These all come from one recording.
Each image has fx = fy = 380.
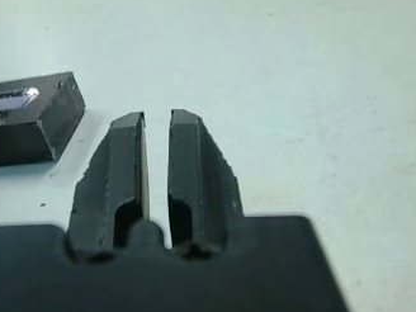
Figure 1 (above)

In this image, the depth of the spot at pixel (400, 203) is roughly 15.6cm.
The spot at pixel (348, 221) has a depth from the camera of 15.3cm.
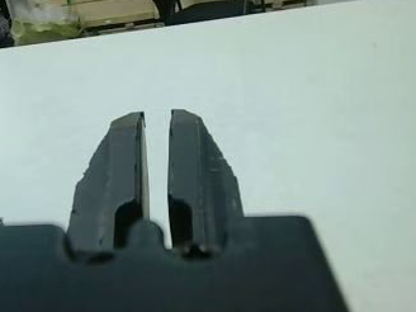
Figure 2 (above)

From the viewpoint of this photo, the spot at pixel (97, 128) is 35.0cm away.
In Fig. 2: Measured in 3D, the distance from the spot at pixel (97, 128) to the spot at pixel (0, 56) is 40.0cm.
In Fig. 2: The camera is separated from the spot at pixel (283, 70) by 42.9cm.
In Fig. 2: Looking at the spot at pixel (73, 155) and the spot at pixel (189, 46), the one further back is the spot at pixel (189, 46).
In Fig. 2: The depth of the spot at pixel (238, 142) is 30.9cm.
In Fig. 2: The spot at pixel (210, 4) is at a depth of 228.1cm.
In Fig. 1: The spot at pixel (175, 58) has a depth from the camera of 28.0cm.
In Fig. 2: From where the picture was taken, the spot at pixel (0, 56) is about 61.6cm away.
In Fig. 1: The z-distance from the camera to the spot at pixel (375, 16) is 28.2cm.
